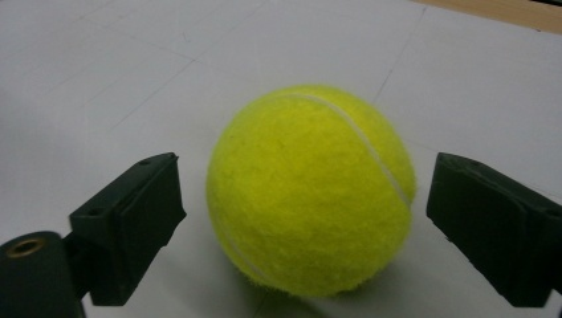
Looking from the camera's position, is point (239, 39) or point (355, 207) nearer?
point (355, 207)

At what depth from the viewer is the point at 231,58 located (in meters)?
0.196

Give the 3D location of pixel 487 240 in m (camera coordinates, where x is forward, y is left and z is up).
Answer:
(0.072, -0.052, -0.021)

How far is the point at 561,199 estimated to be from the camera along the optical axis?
0.429 ft

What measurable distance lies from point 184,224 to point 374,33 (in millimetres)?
185

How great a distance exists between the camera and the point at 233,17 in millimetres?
227

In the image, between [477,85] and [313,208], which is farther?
[477,85]

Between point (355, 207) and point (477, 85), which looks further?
point (477, 85)

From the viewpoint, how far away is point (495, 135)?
15.4 cm

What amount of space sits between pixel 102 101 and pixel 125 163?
0.054 meters

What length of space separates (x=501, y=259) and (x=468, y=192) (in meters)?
0.018

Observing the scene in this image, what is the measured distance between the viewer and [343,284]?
0.249 feet

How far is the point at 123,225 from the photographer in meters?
0.063

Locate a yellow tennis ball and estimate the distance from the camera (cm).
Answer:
(309, 190), 6.7 cm

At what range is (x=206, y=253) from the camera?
0.119 meters

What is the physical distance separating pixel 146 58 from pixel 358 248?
0.191m

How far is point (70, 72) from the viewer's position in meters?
0.189

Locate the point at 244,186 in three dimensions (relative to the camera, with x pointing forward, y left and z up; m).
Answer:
(0.071, 0.009, -0.007)
